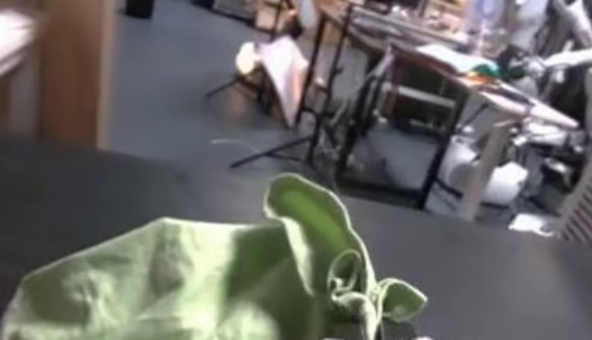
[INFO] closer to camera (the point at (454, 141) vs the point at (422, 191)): The point at (422, 191).
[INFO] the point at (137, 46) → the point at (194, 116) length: 1.29 meters.
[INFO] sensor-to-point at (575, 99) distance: 2.48 meters.
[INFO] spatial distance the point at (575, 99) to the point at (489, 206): 0.77 meters.
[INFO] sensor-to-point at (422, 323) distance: 0.46 meters.
